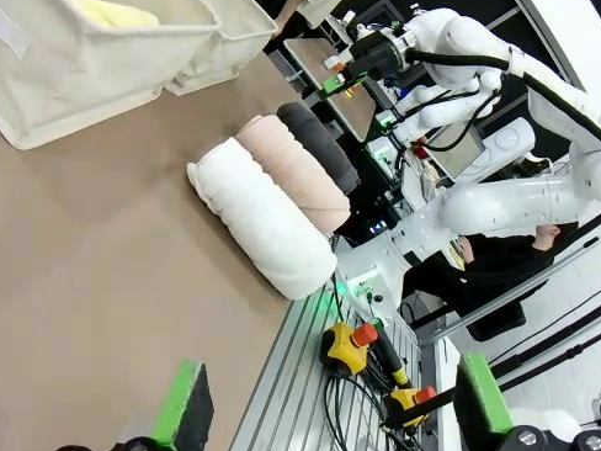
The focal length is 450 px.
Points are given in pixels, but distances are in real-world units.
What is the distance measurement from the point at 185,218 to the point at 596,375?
2918 mm

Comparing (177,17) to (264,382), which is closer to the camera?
(177,17)

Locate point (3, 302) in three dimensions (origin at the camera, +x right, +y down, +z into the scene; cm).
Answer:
(-20.9, 5.1, 26.1)

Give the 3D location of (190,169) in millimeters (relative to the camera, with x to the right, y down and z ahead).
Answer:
(-132, -67, 521)

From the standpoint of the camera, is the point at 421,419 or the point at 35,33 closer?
the point at 35,33

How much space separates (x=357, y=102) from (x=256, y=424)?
211.1 centimetres

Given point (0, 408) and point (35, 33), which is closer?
point (0, 408)

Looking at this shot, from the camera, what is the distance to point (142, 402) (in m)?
0.313

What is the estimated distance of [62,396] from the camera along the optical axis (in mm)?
261

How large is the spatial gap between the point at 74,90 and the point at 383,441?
0.797 m

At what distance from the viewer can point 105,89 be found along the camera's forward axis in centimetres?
38.7

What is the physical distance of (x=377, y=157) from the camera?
81.47 inches

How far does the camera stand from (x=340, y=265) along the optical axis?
1.081 metres

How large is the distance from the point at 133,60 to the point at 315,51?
2.008 metres

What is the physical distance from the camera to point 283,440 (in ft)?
1.968

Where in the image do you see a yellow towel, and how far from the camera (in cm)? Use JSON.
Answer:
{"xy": [112, 12], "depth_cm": 45.2}

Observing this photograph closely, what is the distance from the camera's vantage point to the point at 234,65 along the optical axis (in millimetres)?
750

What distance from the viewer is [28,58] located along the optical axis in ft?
0.990
